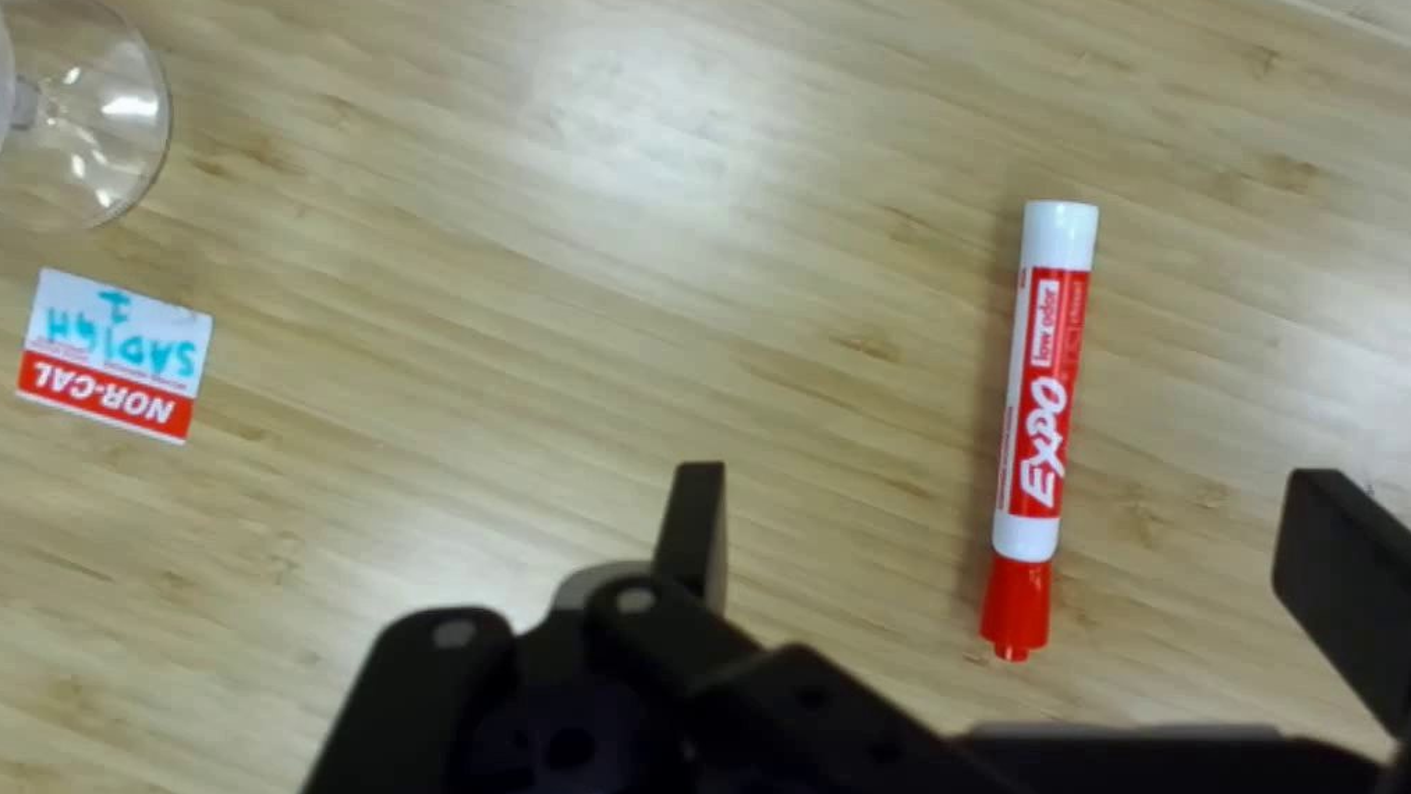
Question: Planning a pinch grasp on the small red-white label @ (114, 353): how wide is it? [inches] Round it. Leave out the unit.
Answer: 2

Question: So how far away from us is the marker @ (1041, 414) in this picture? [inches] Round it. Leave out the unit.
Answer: 10

